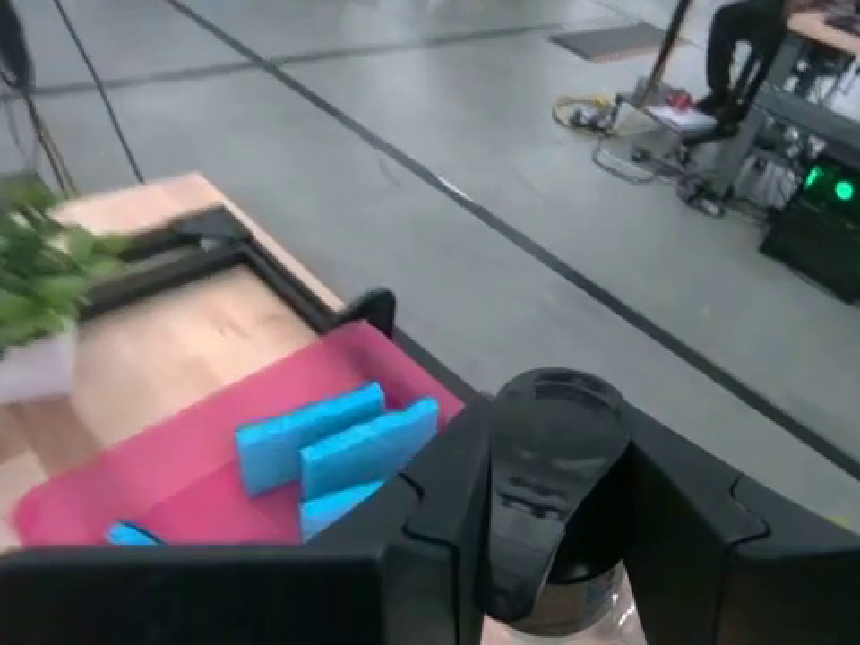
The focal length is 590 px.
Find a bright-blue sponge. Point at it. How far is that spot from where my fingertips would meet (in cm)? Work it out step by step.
Where the fingertips would meet: at (550, 424), depth ≈ 10.9 cm
Bright-blue sponge: at (269, 439), depth ≈ 38.6 cm
Forward = object depth - fingertip depth = 38.6 - 10.9 = 27.7 cm
Right of the fingertips ≈ -15.9 cm
Down from the fingertips ≈ 5.8 cm
Distance = √(forward² + right² + down²) = √(27.7² + (-15.9)² + 5.8²) = 32.5 cm
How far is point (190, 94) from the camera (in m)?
2.62
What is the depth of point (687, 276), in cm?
234.6
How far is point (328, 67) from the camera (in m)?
3.13
